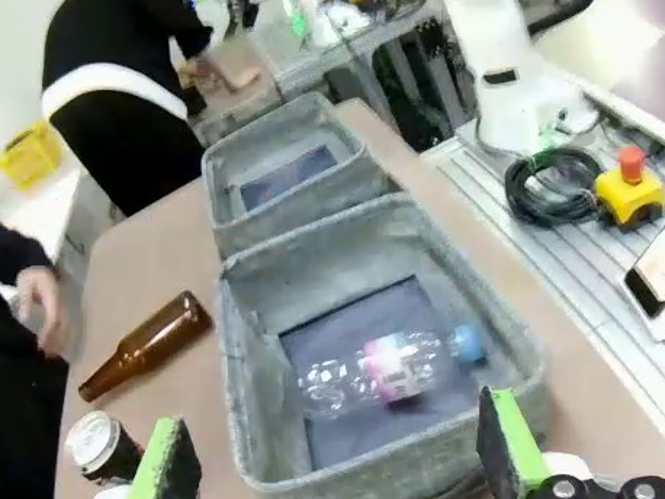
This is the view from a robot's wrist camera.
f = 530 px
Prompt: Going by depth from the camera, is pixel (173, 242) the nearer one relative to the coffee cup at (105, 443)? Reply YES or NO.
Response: NO

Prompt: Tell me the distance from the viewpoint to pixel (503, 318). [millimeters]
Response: approx. 384 millimeters

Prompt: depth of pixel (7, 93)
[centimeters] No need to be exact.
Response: approx. 233 centimeters

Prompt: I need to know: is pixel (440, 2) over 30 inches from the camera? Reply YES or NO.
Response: YES

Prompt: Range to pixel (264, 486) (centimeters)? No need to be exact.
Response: approx. 30 centimeters

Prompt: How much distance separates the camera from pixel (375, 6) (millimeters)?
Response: approx. 1851 millimeters

